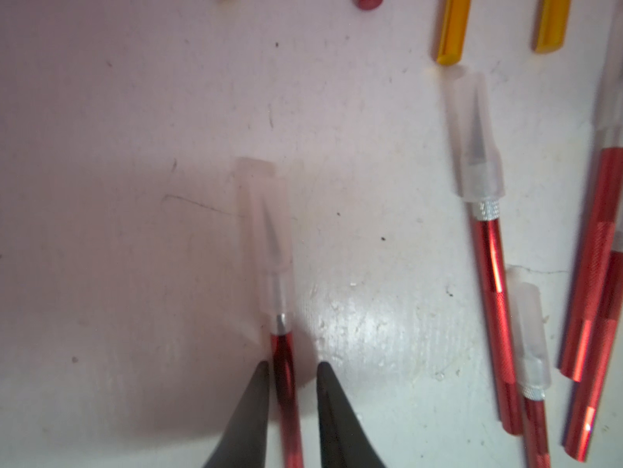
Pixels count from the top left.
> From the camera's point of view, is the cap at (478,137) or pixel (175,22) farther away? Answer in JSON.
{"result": "cap at (478,137)"}
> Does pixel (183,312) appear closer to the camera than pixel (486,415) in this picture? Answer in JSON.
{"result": true}
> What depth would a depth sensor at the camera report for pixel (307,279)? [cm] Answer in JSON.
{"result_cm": 9.4}
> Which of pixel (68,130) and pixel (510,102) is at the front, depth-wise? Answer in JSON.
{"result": "pixel (68,130)"}
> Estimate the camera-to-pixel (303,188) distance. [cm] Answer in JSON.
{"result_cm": 8.9}
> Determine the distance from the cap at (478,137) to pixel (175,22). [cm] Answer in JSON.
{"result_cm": 10.9}
